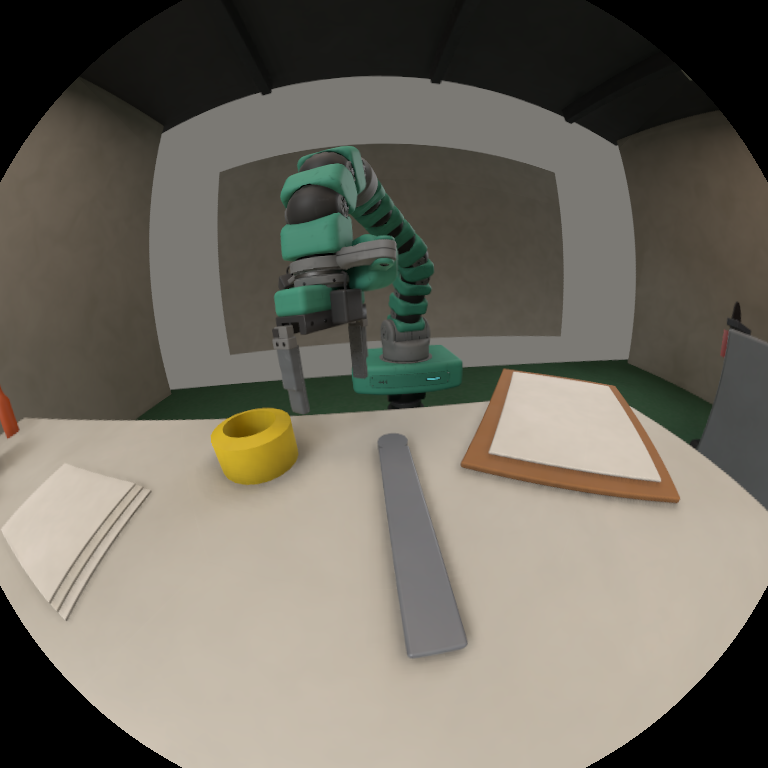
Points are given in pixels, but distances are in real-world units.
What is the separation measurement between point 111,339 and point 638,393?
19.555ft

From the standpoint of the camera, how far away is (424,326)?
2.772ft

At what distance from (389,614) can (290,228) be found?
0.345 metres

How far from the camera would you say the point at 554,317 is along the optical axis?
197.73 inches

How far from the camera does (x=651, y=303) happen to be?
2403 mm

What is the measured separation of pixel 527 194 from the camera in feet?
13.165

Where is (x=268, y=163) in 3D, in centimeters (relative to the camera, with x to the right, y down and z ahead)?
(-229.7, -438.5, 352.2)

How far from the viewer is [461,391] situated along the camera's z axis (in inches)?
96.20

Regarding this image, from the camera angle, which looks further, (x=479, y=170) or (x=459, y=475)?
(x=479, y=170)

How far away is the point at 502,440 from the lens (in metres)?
0.278

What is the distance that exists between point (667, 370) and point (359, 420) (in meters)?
4.708

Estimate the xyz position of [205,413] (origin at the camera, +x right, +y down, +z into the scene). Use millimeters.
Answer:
(-1801, 298, 2202)

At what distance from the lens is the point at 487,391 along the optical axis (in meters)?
2.405

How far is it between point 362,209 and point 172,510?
0.530m

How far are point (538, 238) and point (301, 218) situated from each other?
617.1 centimetres

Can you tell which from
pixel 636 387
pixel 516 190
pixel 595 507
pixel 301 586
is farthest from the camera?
pixel 516 190

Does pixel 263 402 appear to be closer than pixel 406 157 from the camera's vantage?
Yes

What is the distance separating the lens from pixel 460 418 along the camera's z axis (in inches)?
14.21

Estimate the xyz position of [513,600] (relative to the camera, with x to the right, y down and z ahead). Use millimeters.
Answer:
(85, 142, 115)

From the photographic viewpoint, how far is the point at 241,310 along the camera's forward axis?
14.954 feet

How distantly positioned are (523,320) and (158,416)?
6.485 m

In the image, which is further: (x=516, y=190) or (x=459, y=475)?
(x=516, y=190)

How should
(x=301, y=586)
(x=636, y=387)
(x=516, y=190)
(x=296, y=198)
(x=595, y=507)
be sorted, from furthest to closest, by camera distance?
(x=516, y=190)
(x=636, y=387)
(x=296, y=198)
(x=595, y=507)
(x=301, y=586)
